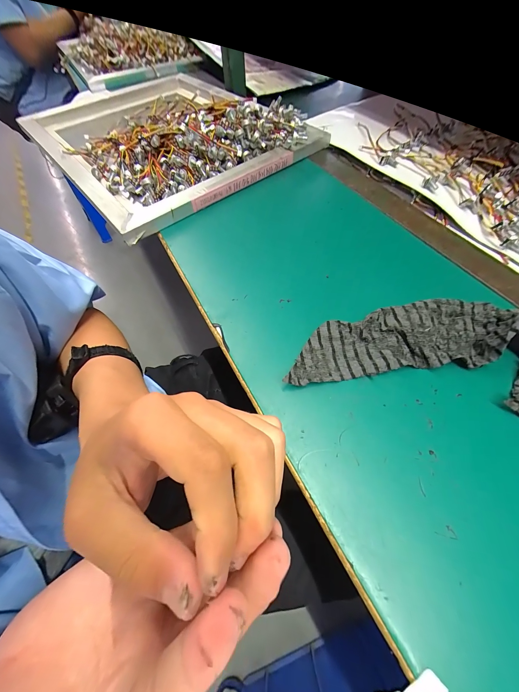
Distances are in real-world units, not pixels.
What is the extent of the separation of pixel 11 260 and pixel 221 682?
1058 millimetres

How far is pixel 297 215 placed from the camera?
0.446m

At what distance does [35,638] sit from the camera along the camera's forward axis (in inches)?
4.86

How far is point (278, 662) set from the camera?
0.642m

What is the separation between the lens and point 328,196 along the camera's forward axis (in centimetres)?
41.5

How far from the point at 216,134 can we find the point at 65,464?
1.771 ft

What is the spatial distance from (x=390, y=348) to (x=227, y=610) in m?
0.228

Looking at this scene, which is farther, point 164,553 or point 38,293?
point 38,293

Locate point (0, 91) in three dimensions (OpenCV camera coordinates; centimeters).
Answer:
(-106.2, -104.6, 99.7)

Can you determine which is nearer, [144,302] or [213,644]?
[213,644]

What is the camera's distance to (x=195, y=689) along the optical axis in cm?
7.9

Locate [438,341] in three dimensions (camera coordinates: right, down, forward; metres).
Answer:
(0.175, -0.005, 0.238)

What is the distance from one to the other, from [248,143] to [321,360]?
1.383ft

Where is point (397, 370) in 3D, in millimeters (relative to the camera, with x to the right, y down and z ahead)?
(133, 24, 234)

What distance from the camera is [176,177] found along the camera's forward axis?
37.9cm

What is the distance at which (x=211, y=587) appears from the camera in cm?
8.5

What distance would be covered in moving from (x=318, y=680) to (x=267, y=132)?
1144mm

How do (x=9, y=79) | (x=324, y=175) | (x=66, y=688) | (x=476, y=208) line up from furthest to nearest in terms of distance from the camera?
(x=9, y=79)
(x=324, y=175)
(x=476, y=208)
(x=66, y=688)

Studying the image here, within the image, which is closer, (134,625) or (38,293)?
(134,625)

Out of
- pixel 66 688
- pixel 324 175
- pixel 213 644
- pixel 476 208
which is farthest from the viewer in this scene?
pixel 324 175

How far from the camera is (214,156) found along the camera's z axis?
1.312 ft

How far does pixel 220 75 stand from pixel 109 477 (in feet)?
3.285

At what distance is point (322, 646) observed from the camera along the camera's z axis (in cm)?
63.7
